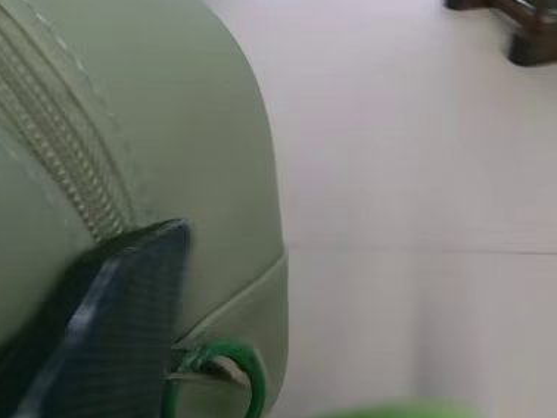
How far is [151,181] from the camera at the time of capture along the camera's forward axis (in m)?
0.107

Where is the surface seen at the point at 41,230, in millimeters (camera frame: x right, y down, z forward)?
(-32, 3, 83)

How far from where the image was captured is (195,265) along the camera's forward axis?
11.4 cm

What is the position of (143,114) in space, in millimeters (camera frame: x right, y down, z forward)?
(-24, -17, 106)

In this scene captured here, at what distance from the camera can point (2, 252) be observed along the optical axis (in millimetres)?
77

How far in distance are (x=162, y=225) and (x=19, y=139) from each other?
0.081ft

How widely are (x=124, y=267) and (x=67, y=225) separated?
0.013m

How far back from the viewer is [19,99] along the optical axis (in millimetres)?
85

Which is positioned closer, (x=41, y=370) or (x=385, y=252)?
(x=41, y=370)

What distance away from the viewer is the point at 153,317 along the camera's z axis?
0.088 metres

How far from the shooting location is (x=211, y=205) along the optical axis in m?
0.122

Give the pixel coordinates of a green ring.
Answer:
(217, 398)

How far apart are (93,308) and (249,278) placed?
0.064m

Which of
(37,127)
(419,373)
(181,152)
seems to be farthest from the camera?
(419,373)

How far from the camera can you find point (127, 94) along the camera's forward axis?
104 mm

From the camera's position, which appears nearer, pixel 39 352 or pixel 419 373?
pixel 39 352

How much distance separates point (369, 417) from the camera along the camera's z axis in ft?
0.575

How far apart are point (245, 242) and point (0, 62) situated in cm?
6.4
